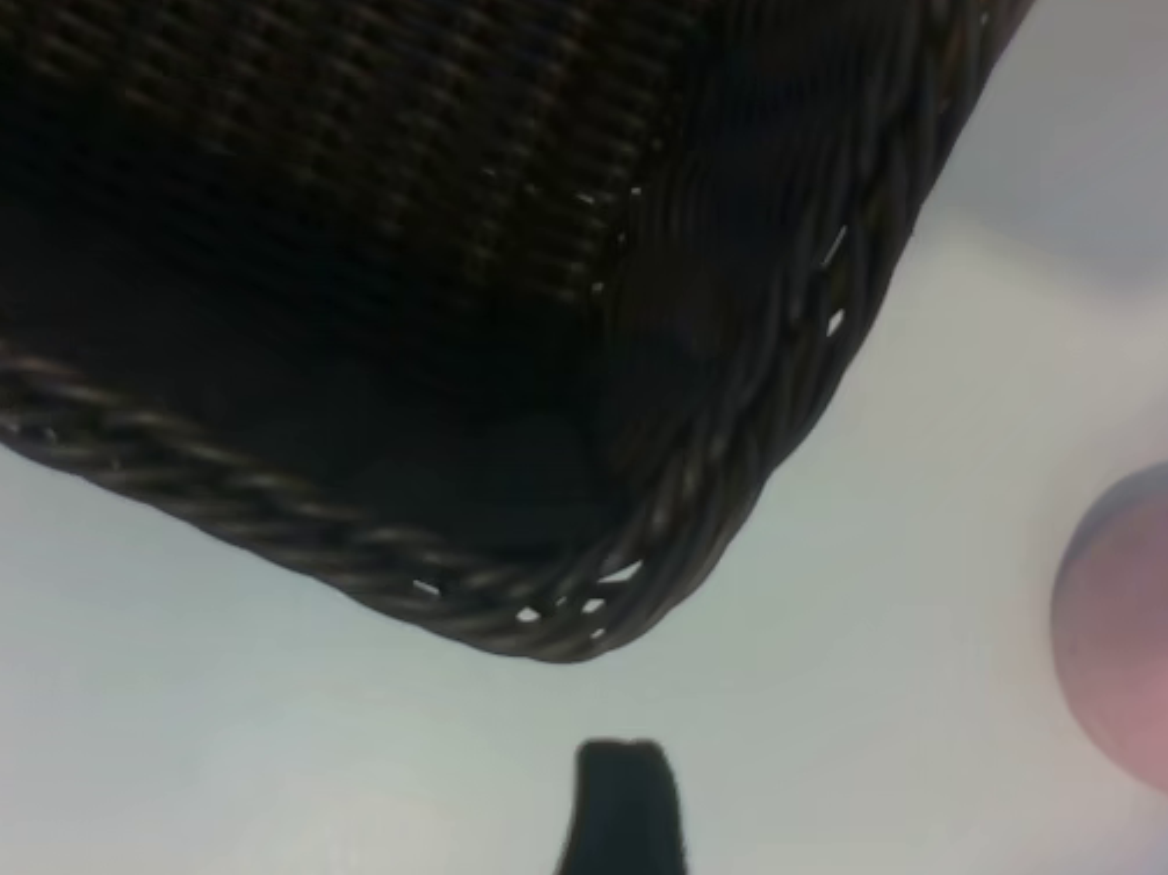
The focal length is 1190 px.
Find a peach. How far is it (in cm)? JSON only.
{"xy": [1138, 651], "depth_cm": 20.1}
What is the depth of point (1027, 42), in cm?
22.4
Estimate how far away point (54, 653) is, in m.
0.235
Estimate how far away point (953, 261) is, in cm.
22.4
